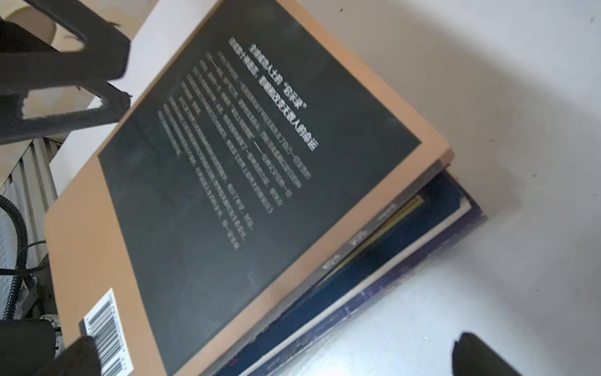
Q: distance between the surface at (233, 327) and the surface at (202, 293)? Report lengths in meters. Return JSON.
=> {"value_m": 0.021}
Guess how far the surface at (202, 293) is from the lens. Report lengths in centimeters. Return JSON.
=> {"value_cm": 15.2}
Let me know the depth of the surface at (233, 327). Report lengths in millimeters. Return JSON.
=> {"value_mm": 142}
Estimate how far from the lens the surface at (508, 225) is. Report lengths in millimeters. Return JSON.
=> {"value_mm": 186}
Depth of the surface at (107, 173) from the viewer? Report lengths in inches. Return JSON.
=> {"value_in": 8.0}
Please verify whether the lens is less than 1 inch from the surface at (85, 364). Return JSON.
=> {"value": false}
